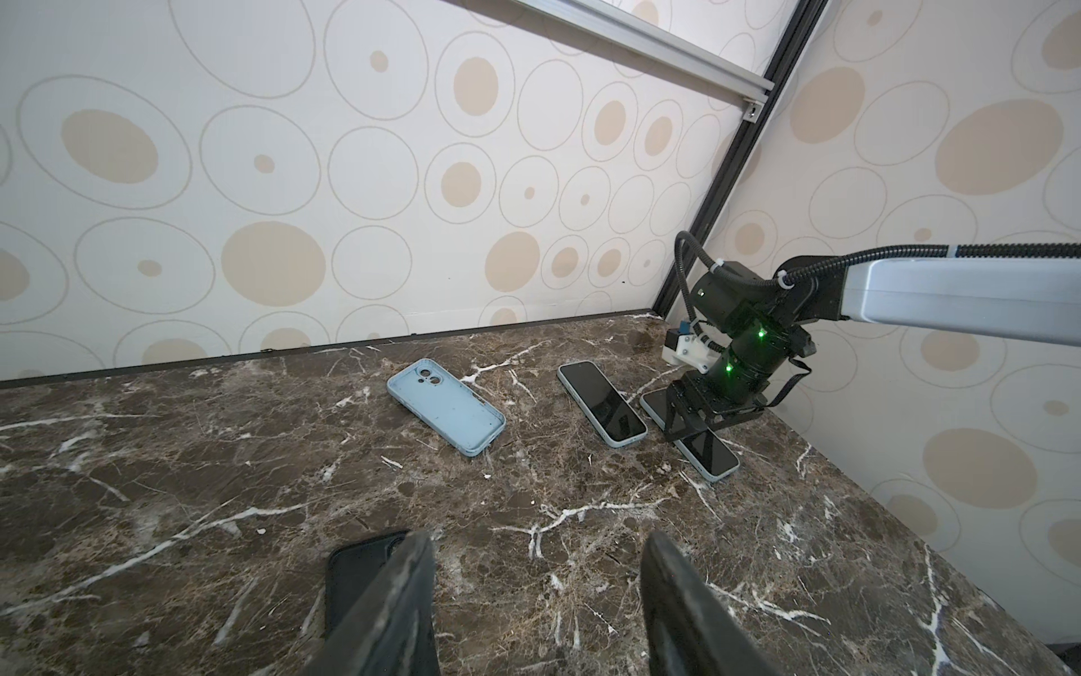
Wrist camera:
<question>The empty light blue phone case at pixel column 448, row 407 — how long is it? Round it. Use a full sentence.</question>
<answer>The maximum extent of the empty light blue phone case at pixel column 448, row 407 is roughly 15 cm.</answer>
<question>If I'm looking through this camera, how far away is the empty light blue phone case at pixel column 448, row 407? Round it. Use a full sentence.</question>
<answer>Along the camera's viewing axis, the empty light blue phone case at pixel column 448, row 407 is 48 cm out.</answer>
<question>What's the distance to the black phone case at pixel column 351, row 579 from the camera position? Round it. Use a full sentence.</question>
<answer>Looking through the camera, the black phone case at pixel column 351, row 579 is about 31 cm away.</answer>
